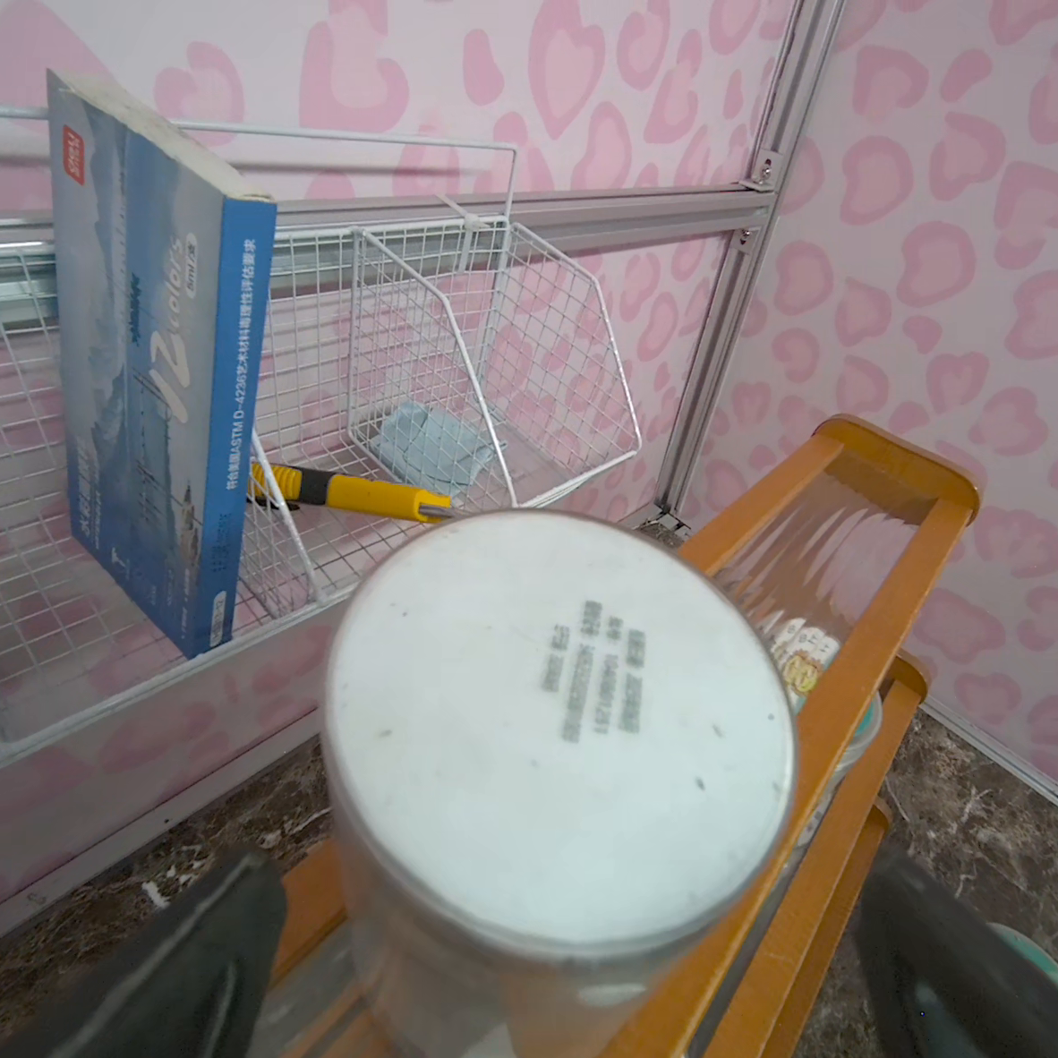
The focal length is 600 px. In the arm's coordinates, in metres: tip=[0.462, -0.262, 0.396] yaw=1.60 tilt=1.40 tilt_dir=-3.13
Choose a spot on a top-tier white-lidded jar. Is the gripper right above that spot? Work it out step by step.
Top-tier white-lidded jar: at (564, 716)
Spot straight below the gripper: (565, 875)
Error right in the image: about -0.003 m
Error up in the image: about 0.014 m
Image right, in the arm's axes = (cos(yaw), sin(yaw)) = (cos(1.60), sin(1.60)) = (-0.029, 1.000)
Image up, in the arm's axes = (-sin(yaw), cos(yaw)) = (-1.000, -0.029)
Move = error right * image right + error up * image up = -0.003 * (-0.029, 1.000) + 0.014 * (-1.000, -0.029) = (-0.014, -0.003) m
New position = tip + move = (0.462, -0.262) + (-0.014, -0.003) = (0.448, -0.265) m
Distance to move = sqrt((-0.014)^2 + (-0.003)^2) = 0.014 m
Lined up (within 0.02 m)? 0.014 < 0.02, so yes
